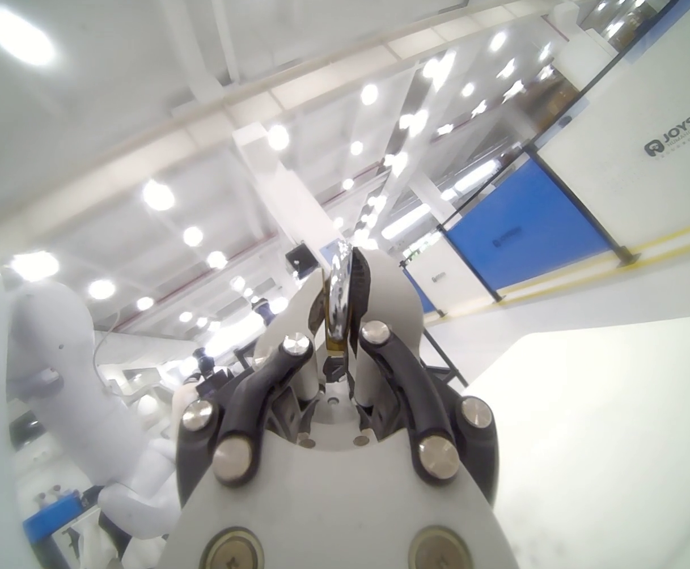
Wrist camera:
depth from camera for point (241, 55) Roughly 229.7 centimetres from the viewpoint.
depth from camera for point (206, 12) Roughly 187.7 centimetres from the viewpoint.
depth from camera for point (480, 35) Roughly 293.1 centimetres from the viewpoint.
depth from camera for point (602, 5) Roughly 339.7 centimetres from the viewpoint.
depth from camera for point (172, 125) Roughly 222.2 centimetres from the viewpoint.
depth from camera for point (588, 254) Roughly 217.4 centimetres from the viewpoint.
